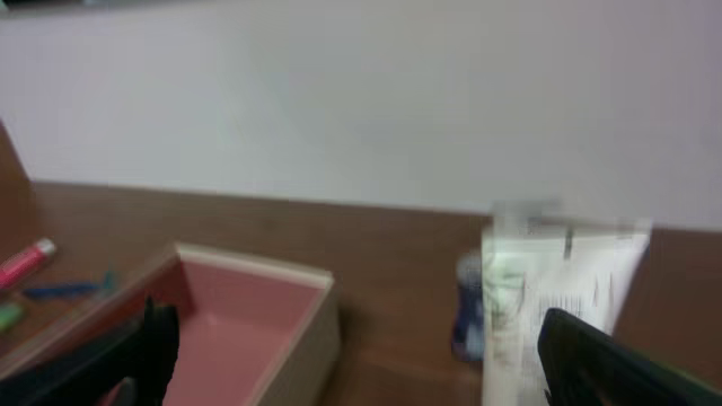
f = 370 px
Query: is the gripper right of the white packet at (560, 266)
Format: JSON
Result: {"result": false}
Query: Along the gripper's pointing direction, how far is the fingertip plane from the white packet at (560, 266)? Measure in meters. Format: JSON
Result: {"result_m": 0.071}
